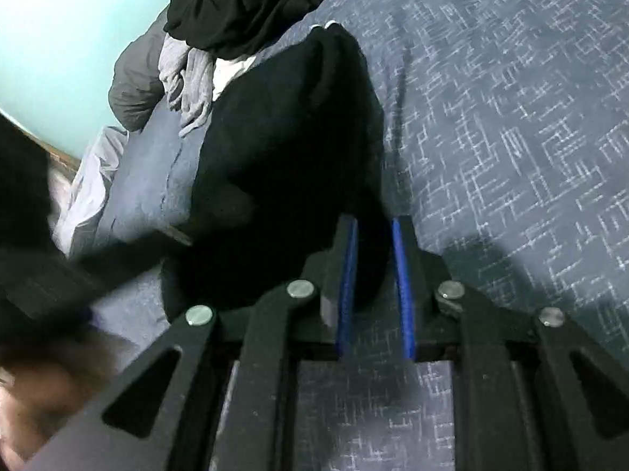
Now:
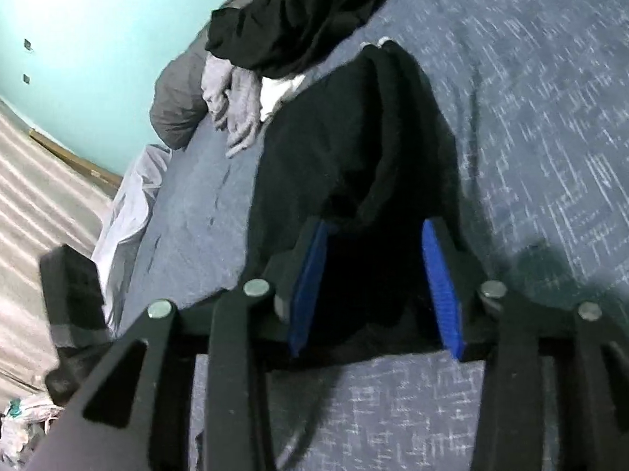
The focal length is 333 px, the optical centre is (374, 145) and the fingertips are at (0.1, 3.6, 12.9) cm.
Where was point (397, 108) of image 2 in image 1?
[337, 87]
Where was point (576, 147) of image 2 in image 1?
[492, 121]
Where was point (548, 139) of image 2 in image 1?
[467, 114]
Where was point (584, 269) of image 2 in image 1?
[491, 233]
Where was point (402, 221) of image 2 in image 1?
[330, 195]
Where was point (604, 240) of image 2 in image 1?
[511, 206]
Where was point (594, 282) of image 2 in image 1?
[500, 246]
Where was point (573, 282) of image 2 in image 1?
[480, 246]
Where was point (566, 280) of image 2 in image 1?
[474, 244]
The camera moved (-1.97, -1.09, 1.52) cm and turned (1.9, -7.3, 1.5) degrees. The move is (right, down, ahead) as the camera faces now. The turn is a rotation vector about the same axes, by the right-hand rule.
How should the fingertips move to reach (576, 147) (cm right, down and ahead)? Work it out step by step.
In image 1: (492, 121)
Lens distortion: too large to triangulate
Depth by eye ≈ 15.4 cm
Right of the camera ≈ 10.8 cm
Down from the camera ≈ 0.1 cm
Offset = (right, down, depth) - fingertips = (10.8, 0.1, 15.4) - (0.1, 3.6, 12.9) = (10.7, -3.5, 2.5) cm
Between the fingers? no
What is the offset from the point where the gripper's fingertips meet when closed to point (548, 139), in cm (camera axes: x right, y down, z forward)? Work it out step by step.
In image 1: (467, 114)
Lens distortion: too large to triangulate
Depth by eye ≈ 17.1 cm
Right of the camera ≈ 9.9 cm
Down from the camera ≈ -0.3 cm
Offset = (right, down, depth) - fingertips = (9.9, -0.3, 17.1) - (0.1, 3.6, 12.9) = (9.8, -3.9, 4.2) cm
Between the fingers? no
